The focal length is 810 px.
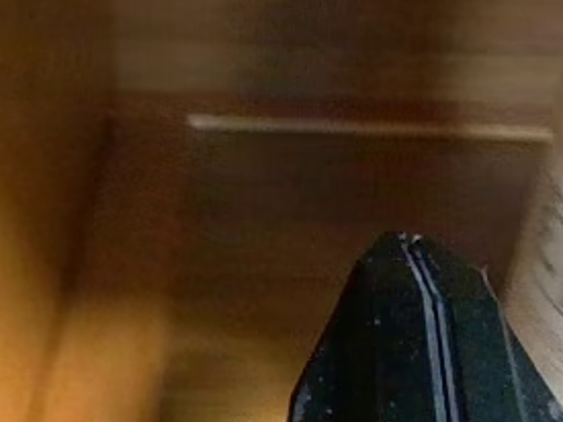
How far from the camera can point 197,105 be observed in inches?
9.88

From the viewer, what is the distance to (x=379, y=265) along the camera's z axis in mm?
94

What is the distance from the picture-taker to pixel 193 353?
0.553 ft

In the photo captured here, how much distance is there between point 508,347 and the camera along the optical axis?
82 mm

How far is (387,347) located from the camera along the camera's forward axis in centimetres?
7.9

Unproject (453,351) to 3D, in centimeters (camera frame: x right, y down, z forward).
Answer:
(1.7, 1.4, 7.9)

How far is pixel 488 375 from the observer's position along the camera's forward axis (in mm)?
77

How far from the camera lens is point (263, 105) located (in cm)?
25.2

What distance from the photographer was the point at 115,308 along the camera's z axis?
17.6 centimetres

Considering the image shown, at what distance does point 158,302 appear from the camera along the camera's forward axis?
179mm
